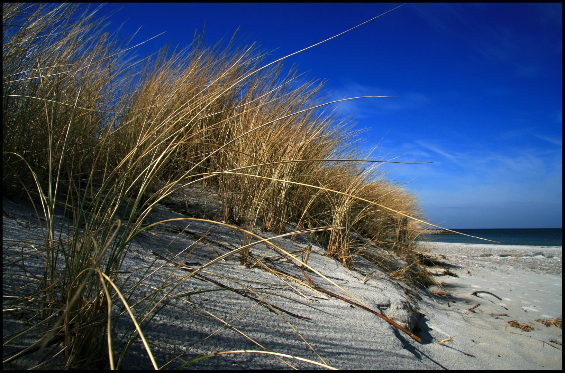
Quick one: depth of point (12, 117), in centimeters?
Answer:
Approximately 112.7 cm.
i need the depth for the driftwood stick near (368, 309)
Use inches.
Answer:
Approximately 39.4 in.
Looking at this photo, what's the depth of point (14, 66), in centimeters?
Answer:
Approximately 115.6 cm.
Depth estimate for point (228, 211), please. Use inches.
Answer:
Approximately 57.0 in.
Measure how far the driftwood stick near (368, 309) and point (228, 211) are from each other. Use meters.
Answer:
Approximately 0.731 m.
